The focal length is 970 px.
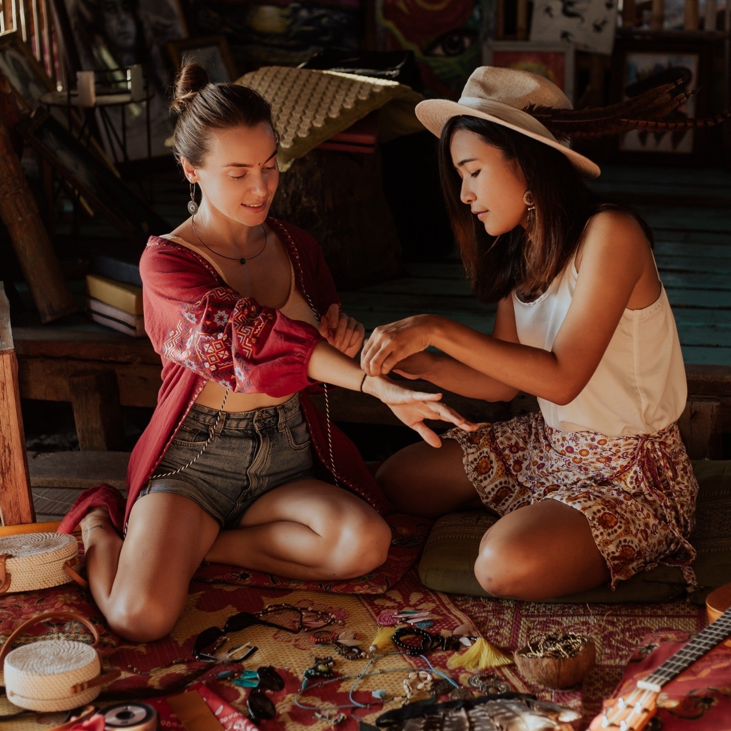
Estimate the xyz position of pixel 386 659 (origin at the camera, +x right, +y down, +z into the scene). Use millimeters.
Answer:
(50, 696, 2289)

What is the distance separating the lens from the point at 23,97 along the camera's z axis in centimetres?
579

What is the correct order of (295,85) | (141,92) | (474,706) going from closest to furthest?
(474,706) → (295,85) → (141,92)

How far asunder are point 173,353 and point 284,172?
2.24m

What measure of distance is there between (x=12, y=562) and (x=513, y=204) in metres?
1.59

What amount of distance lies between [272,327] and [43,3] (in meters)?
5.77

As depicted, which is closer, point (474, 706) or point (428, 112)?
point (474, 706)

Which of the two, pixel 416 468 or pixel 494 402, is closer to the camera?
pixel 416 468

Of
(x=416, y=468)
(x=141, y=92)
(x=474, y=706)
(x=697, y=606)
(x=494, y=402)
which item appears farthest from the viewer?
(x=141, y=92)

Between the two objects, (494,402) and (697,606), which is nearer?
(697,606)

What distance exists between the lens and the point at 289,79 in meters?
4.61

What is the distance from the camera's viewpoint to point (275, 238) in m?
2.83

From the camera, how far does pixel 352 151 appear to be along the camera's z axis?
454cm

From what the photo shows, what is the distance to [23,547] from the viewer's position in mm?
2584

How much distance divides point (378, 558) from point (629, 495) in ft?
2.25

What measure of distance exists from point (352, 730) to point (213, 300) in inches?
41.7

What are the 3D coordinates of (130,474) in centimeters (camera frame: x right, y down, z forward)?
(-67, 31, 277)

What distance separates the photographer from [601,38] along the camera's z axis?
7395 mm

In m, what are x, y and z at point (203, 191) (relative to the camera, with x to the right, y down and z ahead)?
(-0.44, -0.47, 2.63)

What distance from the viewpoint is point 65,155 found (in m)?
4.67

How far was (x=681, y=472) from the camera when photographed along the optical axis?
2674mm

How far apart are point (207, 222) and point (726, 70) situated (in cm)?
611

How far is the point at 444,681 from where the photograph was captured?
2156 mm
